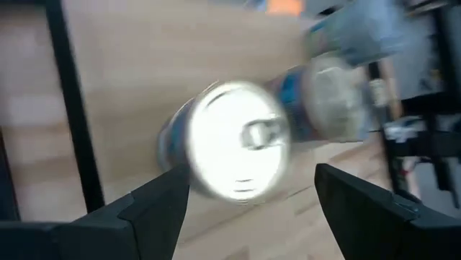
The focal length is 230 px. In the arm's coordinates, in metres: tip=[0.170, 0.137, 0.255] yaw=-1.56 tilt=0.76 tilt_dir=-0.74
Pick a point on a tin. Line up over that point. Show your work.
Tin: at (225, 136)
Where the gripper would land: (213, 173)
Gap right in the image ≈ 0.007 m
Gap up in the image ≈ 0.024 m
Image right, in the arm's axes = (cos(yaw), sin(yaw)) = (cos(-1.56), sin(-1.56)) = (0.011, -1.000)
Image up, in the arm's axes = (-sin(yaw), cos(yaw)) = (1.000, 0.011)
Move = gap right · image right + gap up · image up = 0.007 · (0.011, -1.000) + 0.024 · (1.000, 0.011) = (0.024, -0.007) m
Goal = tip + move = (0.170, 0.137) + (0.024, -0.007) = (0.194, 0.130) m
Length of the move = √(0.024² + (-0.007)²) = 0.025 m
Lined up before the move (within 0.02 m)? 0.025 ≥ 0.02, so no
